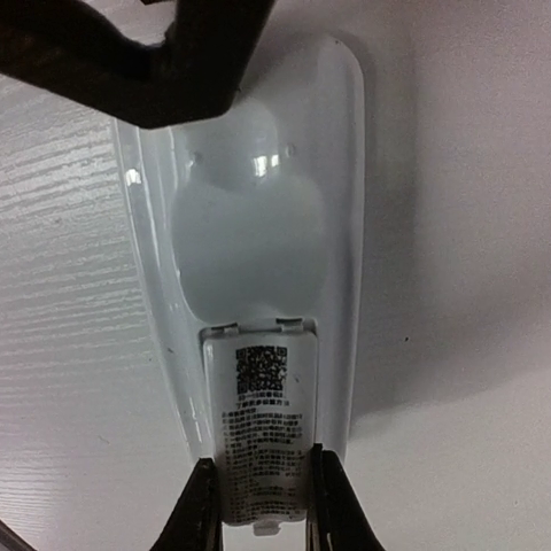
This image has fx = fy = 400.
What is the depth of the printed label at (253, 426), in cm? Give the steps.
Real span ≈ 2.3 cm
Edges: (211, 429), (315, 424)
Span in the image = sqrt((315 - 211)^2 + (429 - 424)^2) = 104 px
Depth = focal length * real span / span in the image = 400 * 2.3 / 104 = 8.8 cm
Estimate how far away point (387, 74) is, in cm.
7.7
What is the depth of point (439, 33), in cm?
7.3
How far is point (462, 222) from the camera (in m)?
0.096
